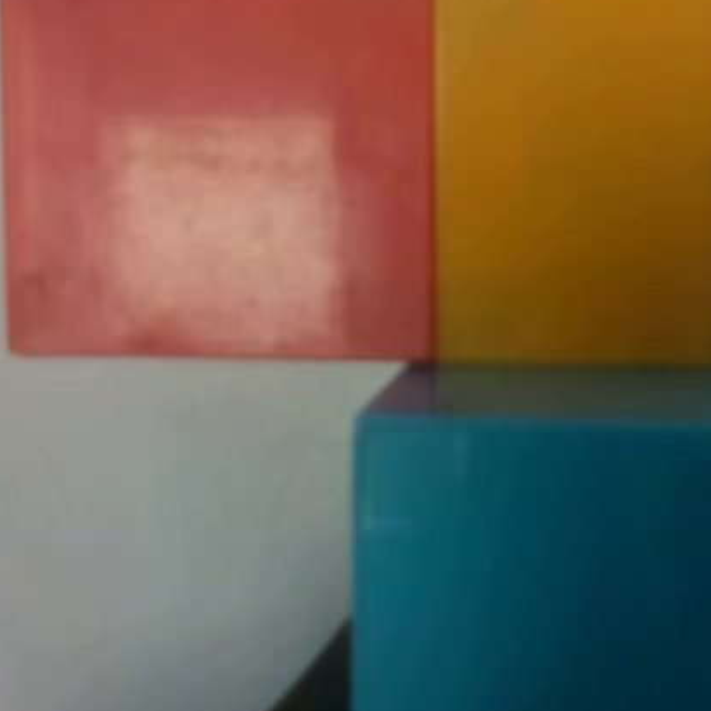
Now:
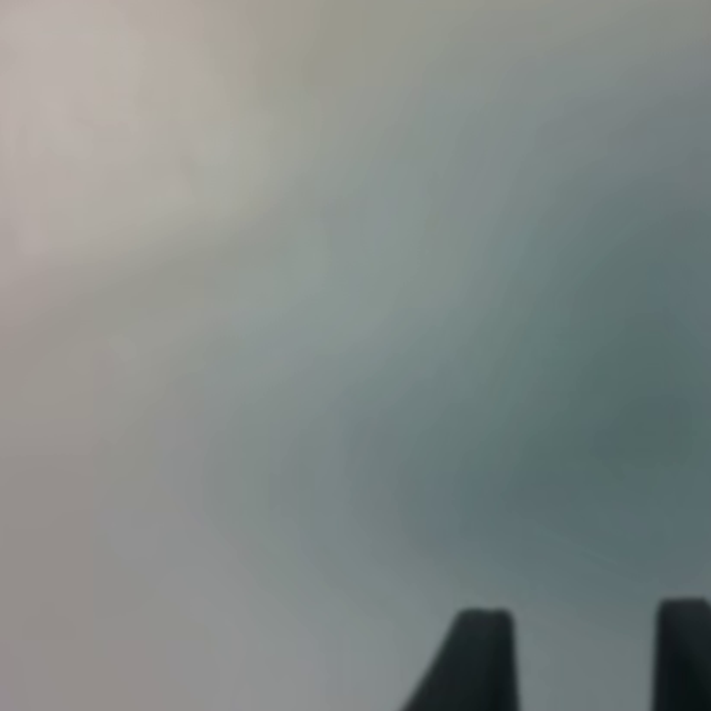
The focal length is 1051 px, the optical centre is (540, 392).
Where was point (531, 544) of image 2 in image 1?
out of view
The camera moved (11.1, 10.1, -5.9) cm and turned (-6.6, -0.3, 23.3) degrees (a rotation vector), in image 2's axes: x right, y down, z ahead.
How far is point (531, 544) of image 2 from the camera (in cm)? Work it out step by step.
Match in image 1: out of view, so can't triangulate
Estimated depth ≈ 27.6 cm
